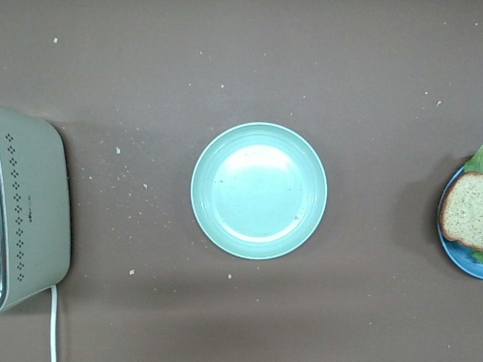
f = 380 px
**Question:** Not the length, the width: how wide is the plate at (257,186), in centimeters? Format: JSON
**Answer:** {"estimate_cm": 19.8}

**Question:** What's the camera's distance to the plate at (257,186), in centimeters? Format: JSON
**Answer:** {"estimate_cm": 56.0}

